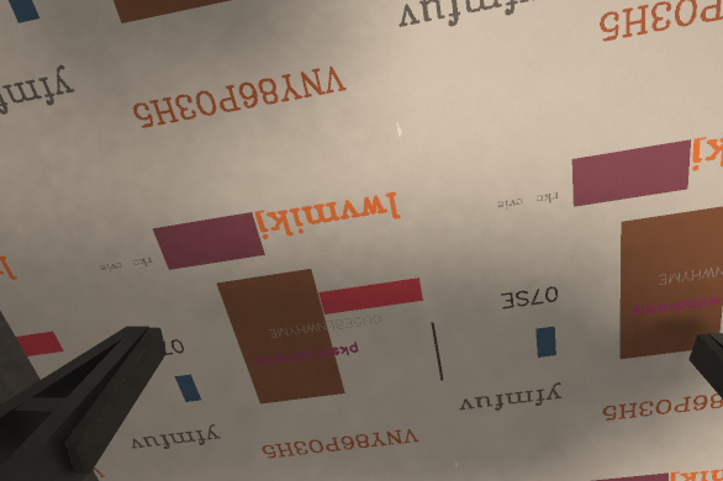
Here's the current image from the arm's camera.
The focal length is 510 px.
Prompt: How far sideways must you move the gripper to be aligned with the sheet of paper at (x=407, y=253) in mm?
Response: It's 4 mm to the left.

Prompt: Fingertips to the surface at (x=246, y=418): how far in mm?
Response: 48 mm, roughly.

Prompt: Determine the vertical component, in the gripper camera image, of the sheet of paper at (x=407, y=253)'s offset from the gripper's pointing line. Answer in mm.
Response: Jog 14 mm up.

